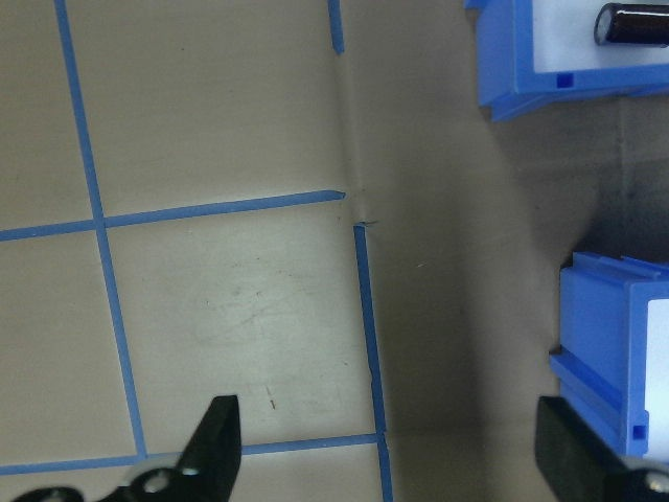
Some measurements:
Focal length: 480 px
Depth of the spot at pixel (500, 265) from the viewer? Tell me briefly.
About 42.8 centimeters from the camera.

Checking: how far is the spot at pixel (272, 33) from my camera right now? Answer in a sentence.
That's 41.0 centimeters.

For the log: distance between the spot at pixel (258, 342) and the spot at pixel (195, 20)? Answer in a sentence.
It comes to 28.8 centimeters.

